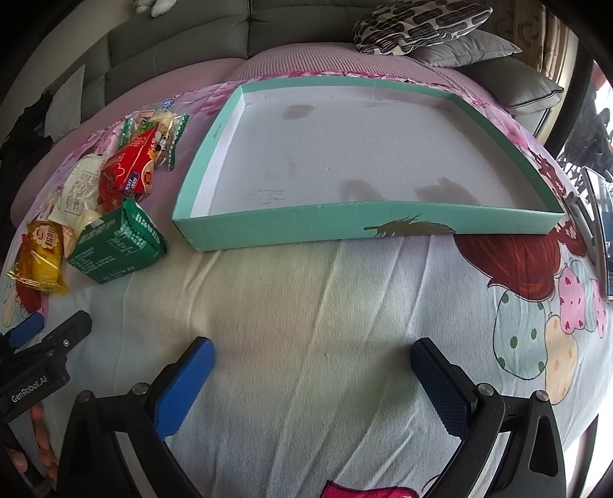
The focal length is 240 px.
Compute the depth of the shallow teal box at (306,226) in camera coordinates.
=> 0.117 metres
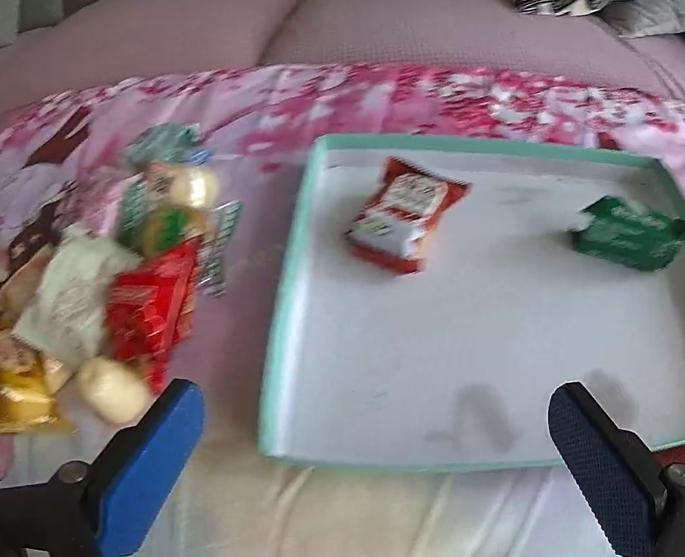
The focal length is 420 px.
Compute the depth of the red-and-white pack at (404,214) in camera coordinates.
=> 0.260 metres
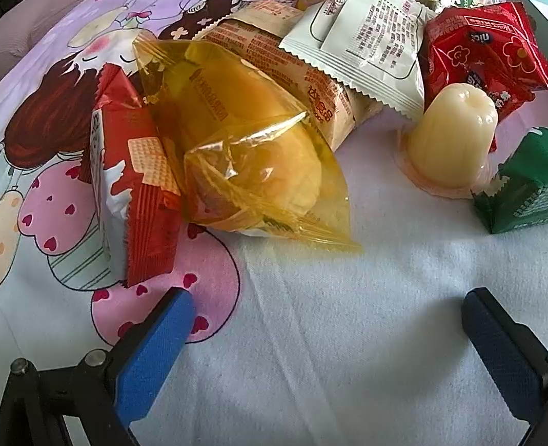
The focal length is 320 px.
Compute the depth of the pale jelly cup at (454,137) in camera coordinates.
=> 0.100 metres
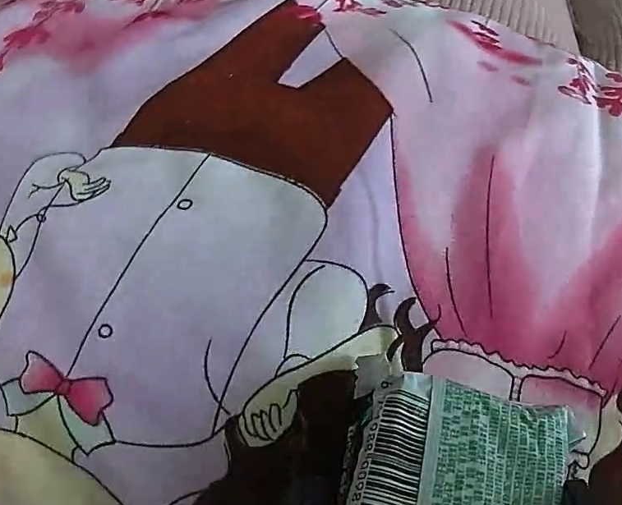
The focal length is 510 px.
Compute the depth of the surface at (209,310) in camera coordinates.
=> 0.130 metres
